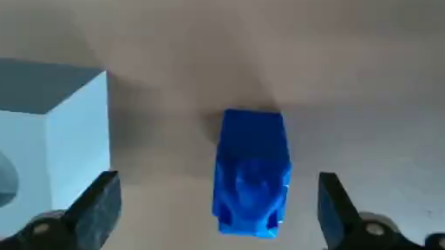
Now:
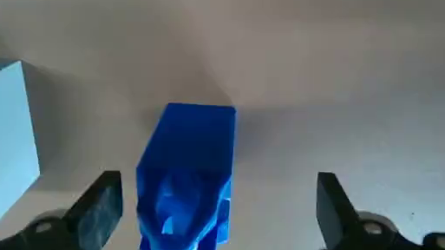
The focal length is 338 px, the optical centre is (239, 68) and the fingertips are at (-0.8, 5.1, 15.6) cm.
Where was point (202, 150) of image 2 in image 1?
[266, 143]
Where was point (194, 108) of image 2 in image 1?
[249, 114]
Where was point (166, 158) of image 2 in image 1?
[238, 149]
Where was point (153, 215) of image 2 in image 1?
[234, 194]
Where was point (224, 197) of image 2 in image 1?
[284, 183]
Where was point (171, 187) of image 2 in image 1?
[244, 172]
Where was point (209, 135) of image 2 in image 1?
[267, 132]
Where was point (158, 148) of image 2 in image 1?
[229, 142]
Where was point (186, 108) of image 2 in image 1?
[242, 114]
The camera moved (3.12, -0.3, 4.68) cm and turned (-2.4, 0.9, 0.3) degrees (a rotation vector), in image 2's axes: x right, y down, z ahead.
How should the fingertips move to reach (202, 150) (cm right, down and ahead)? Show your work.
In image 1: (266, 143)
Lens distortion: small
With the camera's turn undone = (266, 143) rotated by (2.4, -0.9, -0.3) degrees = (261, 128)
Parallax in x = 261 - 202 = 59 px
Pixels from centre = 261 - 239 = 22 px
Depth = (focal length * move right - pixels from centre * move ahead) / parallax = (338 * 3.12 - 22 * 4.68) / 59 = (1054.56 - 102.96) / 59 = 951.6 / 59 = 16.1 cm
Right of the camera = (x - centre x) * depth / focal length = (202 - 239) * 16.1 / 338 = -1.8 cm
Down from the camera = (y - centre y) * depth / focal length = (150 - 68) * 16.1 / 338 = 3.9 cm
Offset = (right, down, depth) - fingertips = (-1.8, 3.9, 16.1) - (-0.8, 5.1, 15.6) = (-1.0, -1.2, 0.5) cm
Would the fingertips close on that exact spot? maybe
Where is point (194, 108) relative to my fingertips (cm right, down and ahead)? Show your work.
In image 1: (249, 114)
Lens distortion: small
With the camera's turn undone = (249, 114) rotated by (2.4, -0.9, -0.3) degrees = (244, 100)
Parallax in x = 244 - 194 = 50 px
Pixels from centre = 244 - 239 = 5 px
Depth = (focal length * move right - pixels from centre * move ahead) / parallax = (338 * 3.12 - 5 * 4.68) / 50 = (1054.56 - 23.4) / 50 = 1031.16 / 50 = 20.6 cm
Right of the camera = (x - centre x) * depth / focal length = (194 - 239) * 20.6 / 338 = -2.7 cm
Down from the camera = (y - centre y) * depth / focal length = (108 - 68) * 20.6 / 338 = 2.4 cm
Offset = (right, down, depth) - fingertips = (-2.7, 2.4, 20.6) - (-0.8, 5.1, 15.6) = (-1.9, -2.7, 5.0) cm
Would the fingertips close on that exact spot? no
